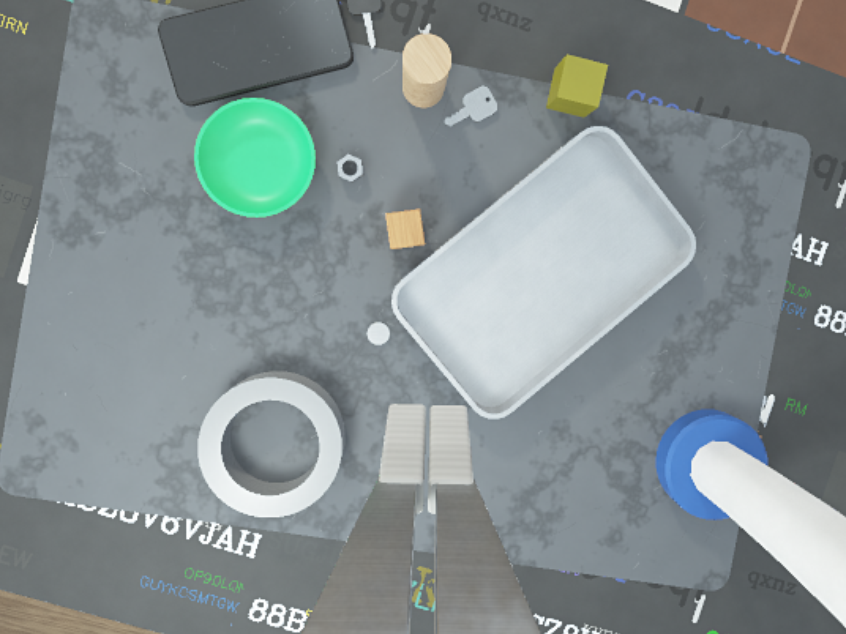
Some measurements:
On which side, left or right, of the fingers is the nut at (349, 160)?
left

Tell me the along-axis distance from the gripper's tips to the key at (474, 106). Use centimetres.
36.7 cm

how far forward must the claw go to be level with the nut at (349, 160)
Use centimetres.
34.1 cm

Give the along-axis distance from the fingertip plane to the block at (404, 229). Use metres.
0.301 m

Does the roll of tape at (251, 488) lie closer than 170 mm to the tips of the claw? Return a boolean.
false

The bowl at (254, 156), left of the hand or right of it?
left

